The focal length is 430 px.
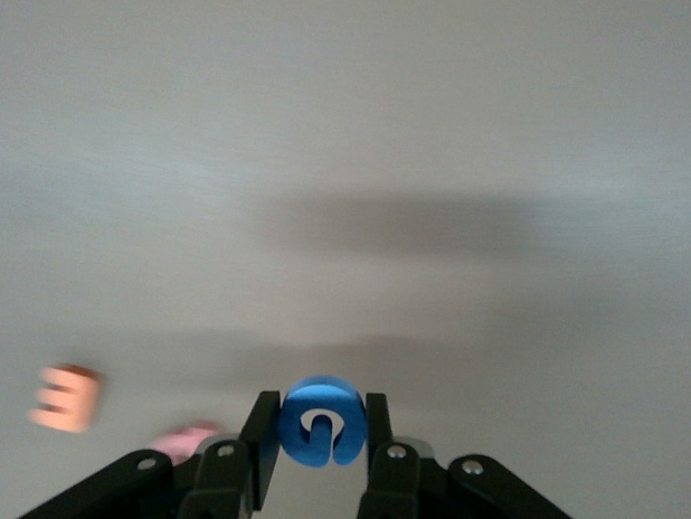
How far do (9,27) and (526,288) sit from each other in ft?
0.911

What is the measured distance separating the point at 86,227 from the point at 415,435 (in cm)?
20.2

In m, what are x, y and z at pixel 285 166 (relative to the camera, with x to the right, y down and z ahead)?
(-0.029, -0.046, 0.213)

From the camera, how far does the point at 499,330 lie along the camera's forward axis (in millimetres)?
227

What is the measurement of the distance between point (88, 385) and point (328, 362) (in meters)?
0.121

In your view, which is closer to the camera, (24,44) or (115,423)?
(24,44)

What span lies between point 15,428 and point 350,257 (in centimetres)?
19.9

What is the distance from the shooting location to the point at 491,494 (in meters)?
0.097

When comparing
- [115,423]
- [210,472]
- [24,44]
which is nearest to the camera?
[210,472]

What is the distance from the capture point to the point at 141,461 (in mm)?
108

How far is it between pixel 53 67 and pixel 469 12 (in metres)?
0.198

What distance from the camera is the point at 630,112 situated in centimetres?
21.4

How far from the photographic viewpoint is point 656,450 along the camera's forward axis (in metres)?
0.240

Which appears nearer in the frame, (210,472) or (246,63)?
(210,472)

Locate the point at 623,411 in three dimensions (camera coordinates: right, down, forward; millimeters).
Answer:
(154, 84, 236)

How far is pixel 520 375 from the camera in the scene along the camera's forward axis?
231 millimetres

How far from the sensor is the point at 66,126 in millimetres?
208

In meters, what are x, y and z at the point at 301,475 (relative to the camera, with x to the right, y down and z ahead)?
(-0.024, 0.119, 0.236)

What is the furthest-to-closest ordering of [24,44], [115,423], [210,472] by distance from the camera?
[115,423] → [24,44] → [210,472]

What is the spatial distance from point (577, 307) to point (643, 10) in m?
0.148

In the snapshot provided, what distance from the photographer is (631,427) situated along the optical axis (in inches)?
9.34

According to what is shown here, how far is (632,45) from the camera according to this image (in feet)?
0.688
